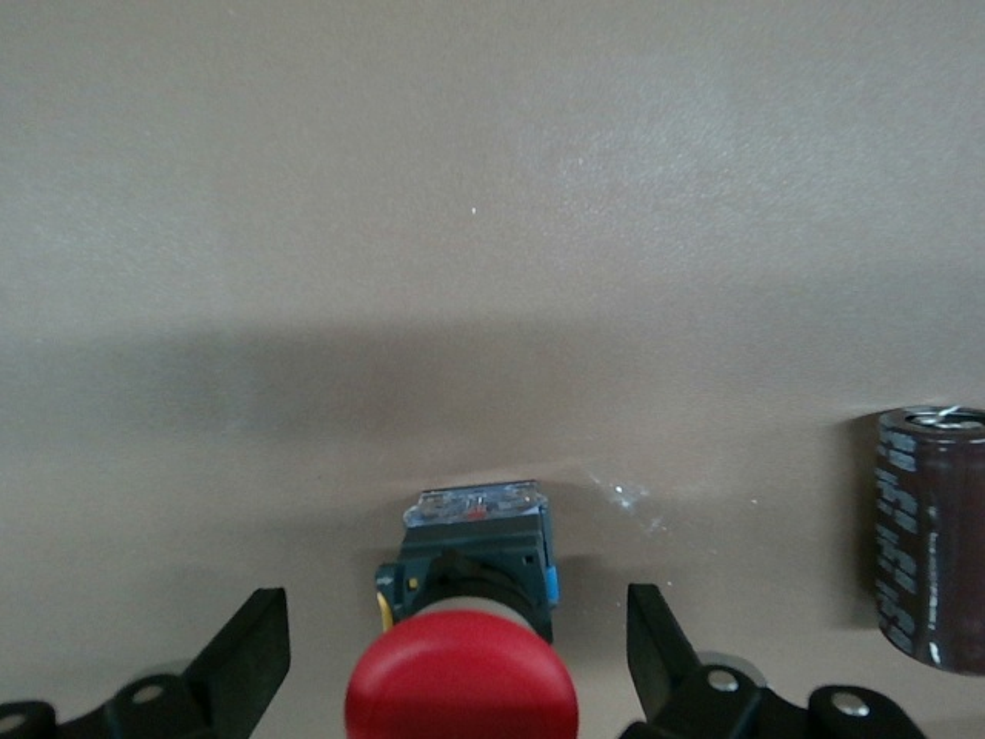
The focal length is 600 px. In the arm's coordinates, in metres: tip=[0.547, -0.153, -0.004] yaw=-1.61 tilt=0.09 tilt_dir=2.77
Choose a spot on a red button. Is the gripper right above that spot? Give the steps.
Red button: at (453, 673)
Going straight down, the gripper lands at: (461, 589)
Error right in the picture ≈ 0.006 m
Error up in the picture ≈ 0.027 m (measured in the arm's xy plane; from this camera angle, the point appears below the landing spot)
Picture right, in the arm's axes = (cos(yaw), sin(yaw)) = (cos(-1.61), sin(-1.61)) = (-0.039, -0.999)
Picture up, in the arm's axes = (-sin(yaw), cos(yaw)) = (0.999, -0.039)
Move = error right × picture right + error up × picture up = 0.006 × (-0.039, -0.999) + 0.027 × (0.999, -0.039) = (0.027, -0.007) m
New position = tip + move = (0.547, -0.153) + (0.027, -0.007) = (0.574, -0.160) m
Distance to move = √(0.027² + (-0.007)²) = 0.028 m
Lined up (within 0.02 m)? 0.028 ≥ 0.02, so no
